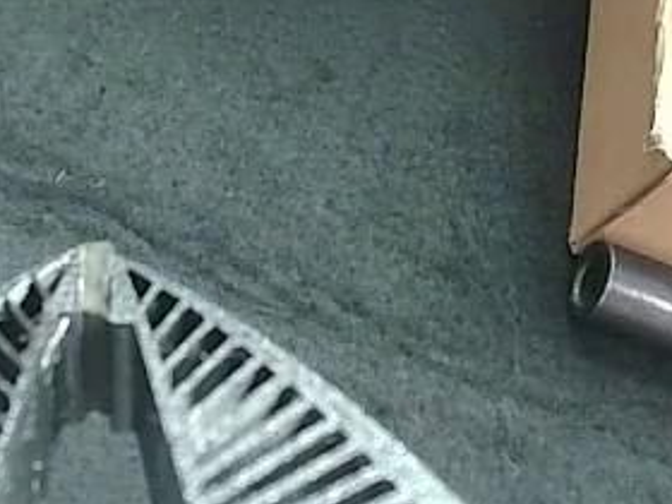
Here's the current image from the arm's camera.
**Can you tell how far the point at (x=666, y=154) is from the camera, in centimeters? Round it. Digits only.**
21

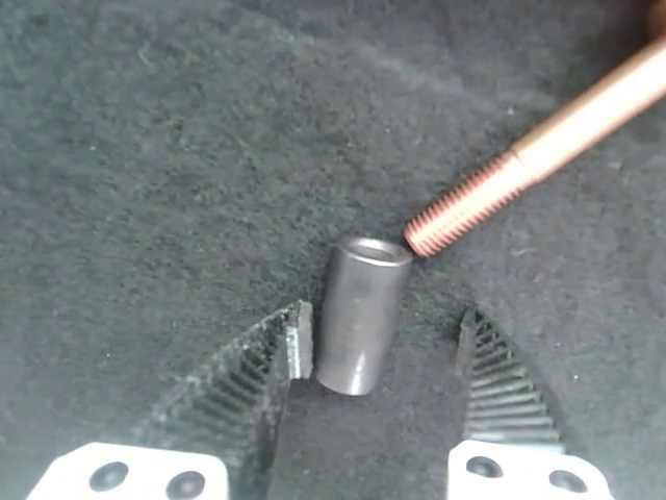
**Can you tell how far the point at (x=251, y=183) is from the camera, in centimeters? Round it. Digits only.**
12

